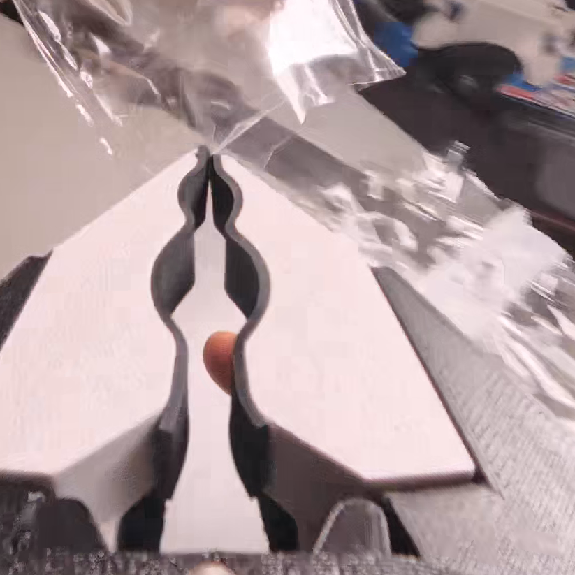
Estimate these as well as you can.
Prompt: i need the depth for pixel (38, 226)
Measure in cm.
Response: 26.8 cm

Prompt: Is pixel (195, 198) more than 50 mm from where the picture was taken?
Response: Yep

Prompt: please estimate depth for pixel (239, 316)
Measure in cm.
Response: 29.1 cm

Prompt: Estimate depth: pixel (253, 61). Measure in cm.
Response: 13.9 cm

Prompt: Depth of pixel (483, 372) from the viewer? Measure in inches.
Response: 3.3 in

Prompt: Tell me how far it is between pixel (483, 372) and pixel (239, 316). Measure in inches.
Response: 8.4 in

